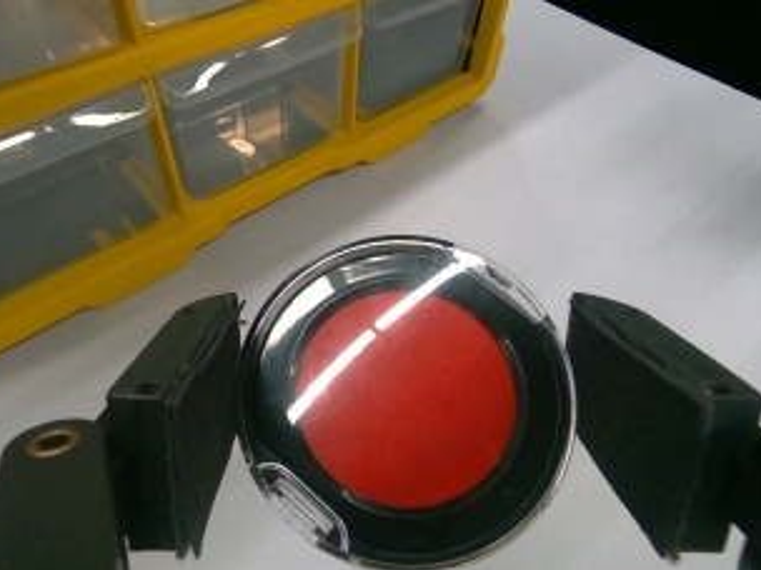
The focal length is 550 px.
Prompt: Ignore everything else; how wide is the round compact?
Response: About 0.050 m

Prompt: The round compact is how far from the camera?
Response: About 0.082 m

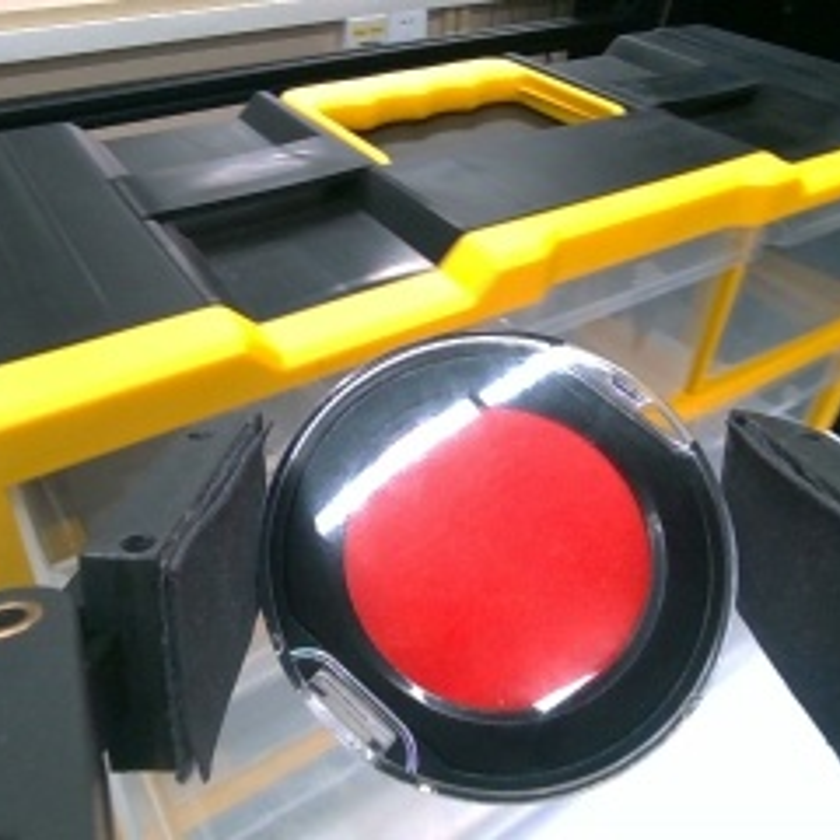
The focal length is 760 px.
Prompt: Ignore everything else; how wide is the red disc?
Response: About 0.033 m

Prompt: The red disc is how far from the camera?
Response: About 0.081 m

